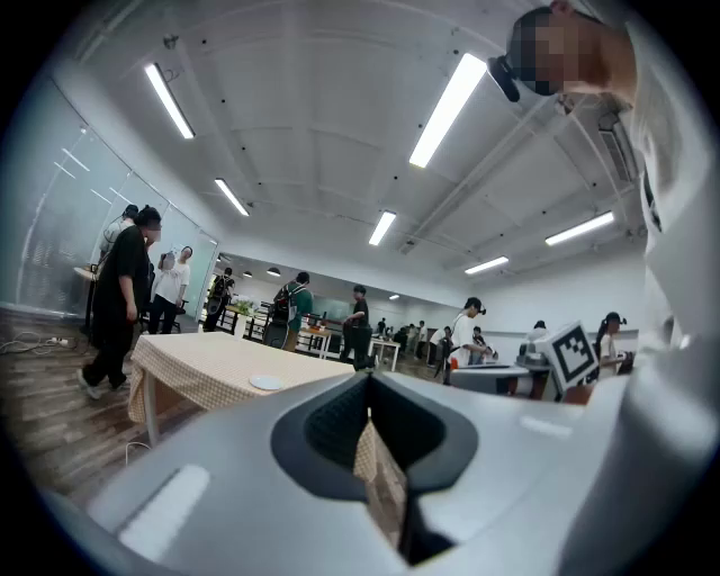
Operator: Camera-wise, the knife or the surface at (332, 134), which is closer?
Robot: I can't tell, because I don't see any knife.
Operator: Find the small plate and give the pixel.
Robot: (266, 383)
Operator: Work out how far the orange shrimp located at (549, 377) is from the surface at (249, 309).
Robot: This image doesn't seem to have an orange shrimp in it.
